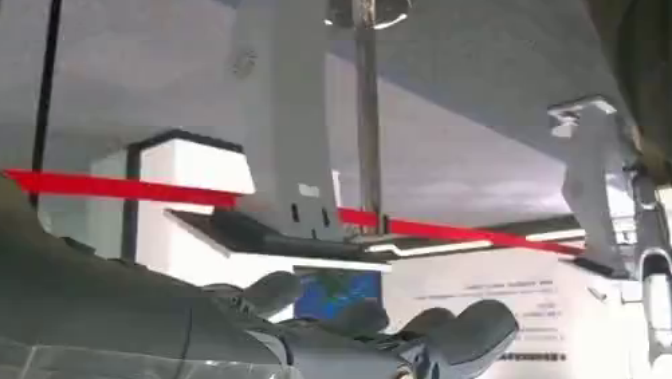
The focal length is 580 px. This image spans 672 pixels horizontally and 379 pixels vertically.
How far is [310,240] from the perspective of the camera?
1.386 metres

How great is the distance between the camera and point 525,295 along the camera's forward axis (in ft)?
24.013

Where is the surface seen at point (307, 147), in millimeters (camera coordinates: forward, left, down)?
(1486, 69, -107)

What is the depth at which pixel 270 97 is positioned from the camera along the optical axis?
143.9cm

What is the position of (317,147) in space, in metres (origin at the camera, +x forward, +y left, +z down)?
(1.512, 0.046, -0.109)

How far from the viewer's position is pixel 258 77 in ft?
4.890

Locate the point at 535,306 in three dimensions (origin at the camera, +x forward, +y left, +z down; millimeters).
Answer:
(7221, -2537, 1478)

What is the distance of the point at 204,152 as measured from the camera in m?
3.625

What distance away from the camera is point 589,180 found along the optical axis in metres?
3.375

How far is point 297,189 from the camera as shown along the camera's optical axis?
4.649 ft

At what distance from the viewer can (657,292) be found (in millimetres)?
1663

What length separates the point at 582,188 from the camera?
338.0cm
